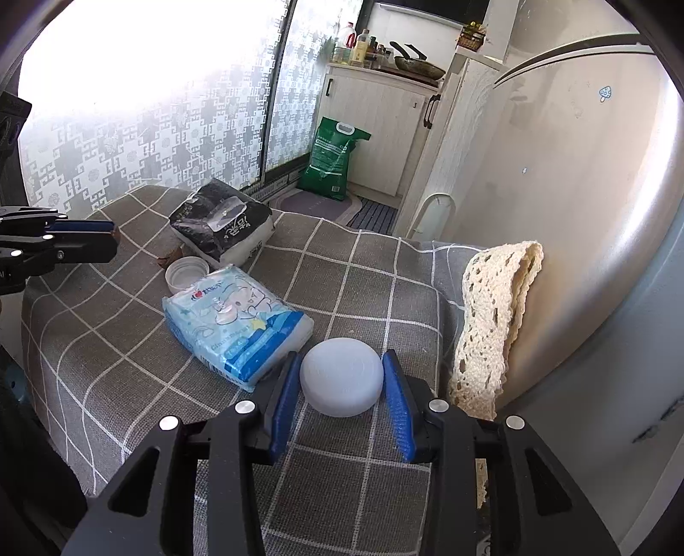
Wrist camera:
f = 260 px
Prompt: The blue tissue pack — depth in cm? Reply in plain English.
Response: The blue tissue pack sits about 11.2 centimeters away.

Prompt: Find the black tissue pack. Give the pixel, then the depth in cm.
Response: (222, 227), 15.8 centimeters

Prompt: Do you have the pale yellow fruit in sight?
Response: No

